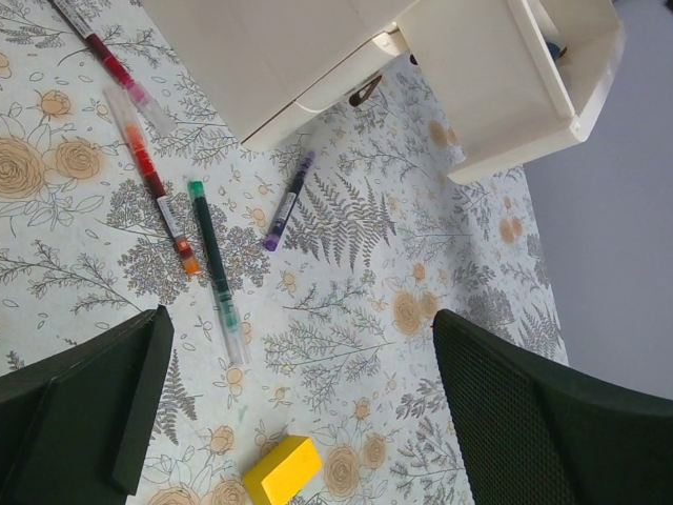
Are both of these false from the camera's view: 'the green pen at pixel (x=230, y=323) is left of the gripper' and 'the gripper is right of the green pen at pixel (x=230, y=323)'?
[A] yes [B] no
B
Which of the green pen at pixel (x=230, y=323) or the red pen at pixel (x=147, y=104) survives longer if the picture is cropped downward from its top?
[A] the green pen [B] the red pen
A
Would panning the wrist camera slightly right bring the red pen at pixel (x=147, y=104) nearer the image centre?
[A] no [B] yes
A
